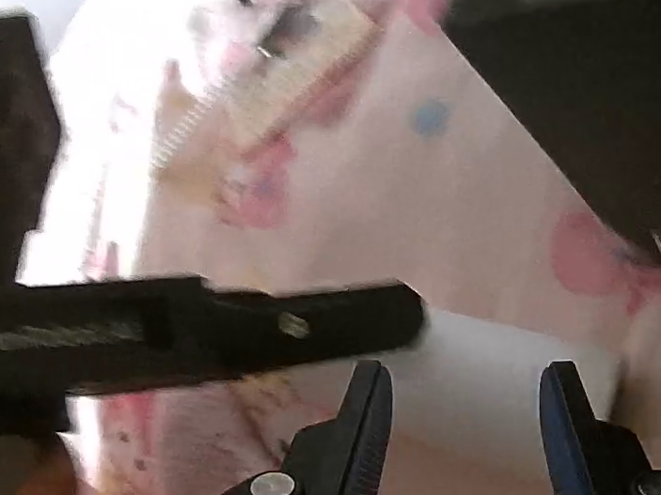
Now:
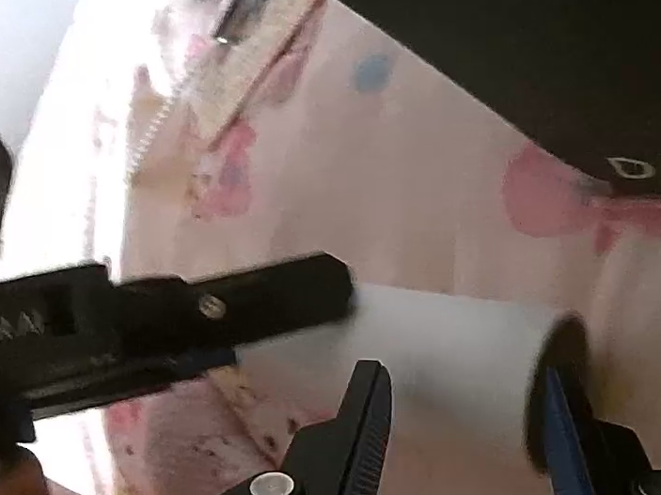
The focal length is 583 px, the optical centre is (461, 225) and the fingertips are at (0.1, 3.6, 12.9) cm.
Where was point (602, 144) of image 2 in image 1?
[652, 221]
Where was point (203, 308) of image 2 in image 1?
[283, 326]
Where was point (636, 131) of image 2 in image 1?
out of view
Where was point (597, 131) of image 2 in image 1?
[654, 203]
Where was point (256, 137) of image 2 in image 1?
[296, 156]
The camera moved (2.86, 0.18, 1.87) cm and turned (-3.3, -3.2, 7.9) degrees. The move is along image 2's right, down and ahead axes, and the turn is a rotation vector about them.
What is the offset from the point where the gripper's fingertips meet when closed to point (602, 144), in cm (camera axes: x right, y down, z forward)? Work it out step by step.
Same point in image 1: (652, 221)
Lens distortion: too large to triangulate
Estimated depth ≈ 12.3 cm
Right of the camera = (x − centre x) × depth ÷ focal length = (602 − 461) × 12.3 ÷ 583 = 3.0 cm
Down from the camera = (y − centre y) × depth ÷ focal length = (144 − 225) × 12.3 ÷ 583 = -1.7 cm
Offset = (right, down, depth) − fingertips = (3.0, -1.7, 12.3) − (0.1, 3.6, 12.9) = (2.9, -5.3, -0.6) cm
Is that point where the fingertips would close? no
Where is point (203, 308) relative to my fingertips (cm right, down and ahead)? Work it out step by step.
Same point in image 1: (283, 326)
Lens distortion: too large to triangulate
Estimated depth ≈ 12.3 cm
Right of the camera ≈ -5.9 cm
Down from the camera ≈ 1.9 cm
Offset = (right, down, depth) − fingertips = (-5.9, 1.9, 12.3) − (0.1, 3.6, 12.9) = (-6.0, -1.7, -0.6) cm
Is that point where the fingertips would close? no
